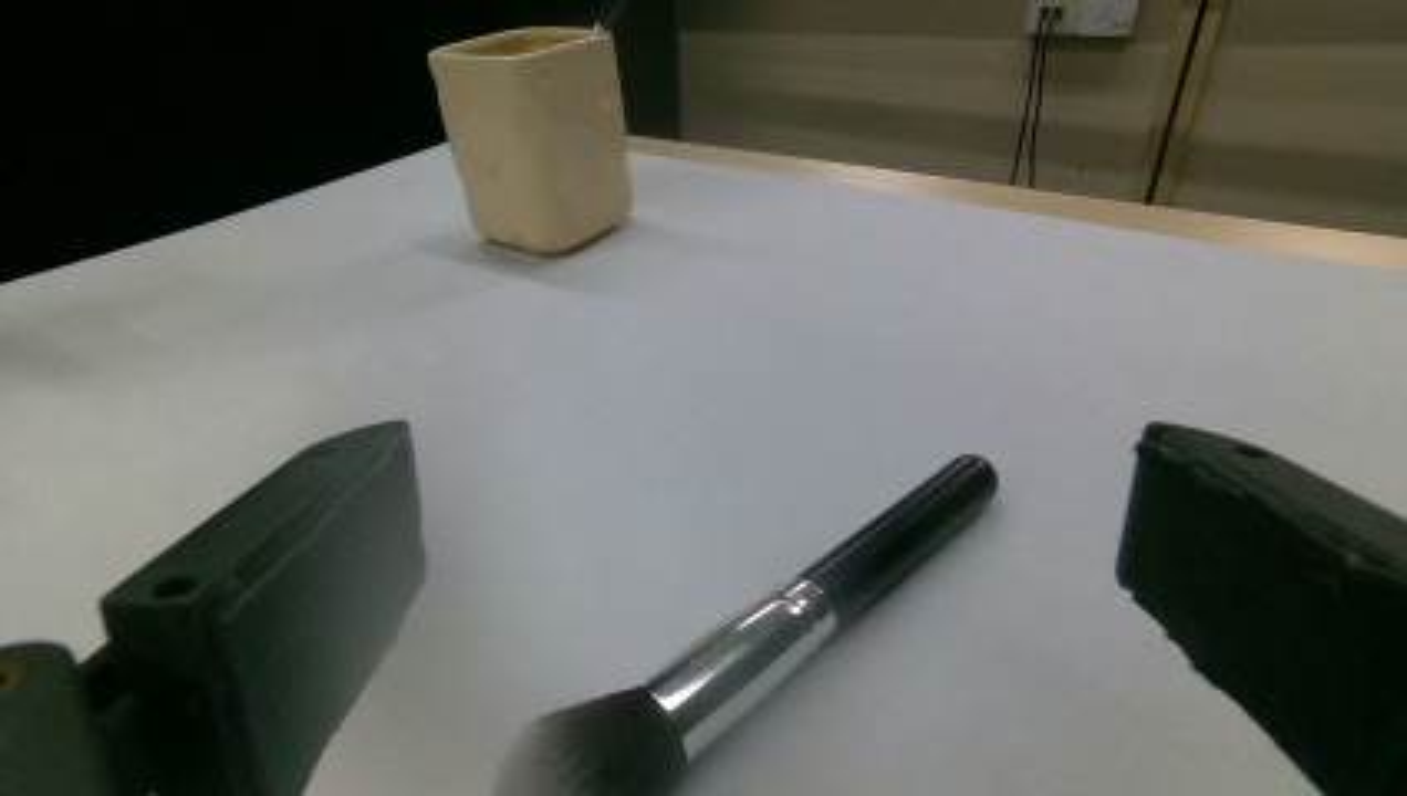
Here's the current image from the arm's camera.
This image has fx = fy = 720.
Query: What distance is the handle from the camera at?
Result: Somewhere near 0.195 meters.
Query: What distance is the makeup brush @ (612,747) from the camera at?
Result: Somewhere near 0.147 meters.
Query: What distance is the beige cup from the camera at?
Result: Somewhere near 0.356 meters.
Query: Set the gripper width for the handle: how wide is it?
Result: Around 0.015 meters across.
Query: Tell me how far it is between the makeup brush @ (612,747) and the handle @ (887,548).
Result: The distance is about 0.089 meters.
